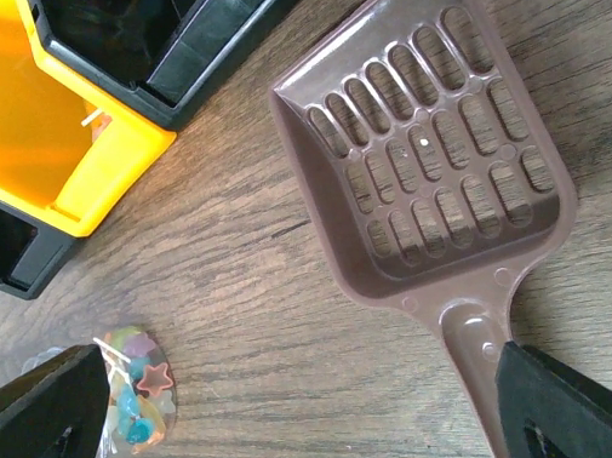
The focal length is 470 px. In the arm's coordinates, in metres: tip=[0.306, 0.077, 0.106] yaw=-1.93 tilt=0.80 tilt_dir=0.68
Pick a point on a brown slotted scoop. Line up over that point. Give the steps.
Brown slotted scoop: pixel (439, 193)
Going straight down, the gripper lands at: (452, 300)
Error right in the picture ≈ -0.015 m
Error up in the picture ≈ 0.033 m
Picture right, in the arm's axes = (cos(yaw), sin(yaw)) = (cos(-1.93), sin(-1.93)) = (-0.352, -0.936)
Picture up, in the arm's axes = (-sin(yaw), cos(yaw)) = (0.936, -0.352)
Move = error right × picture right + error up × picture up = -0.015 × (-0.352, -0.936) + 0.033 × (0.936, -0.352) = (0.036, 0.002) m
Target = tip + move = (0.306, 0.077) + (0.036, 0.002) = (0.342, 0.079) m
Distance to move = √(0.036² + 0.002²) = 0.036 m
Lined up before the move (within 0.02 m)? 0.036 ≥ 0.02, so no
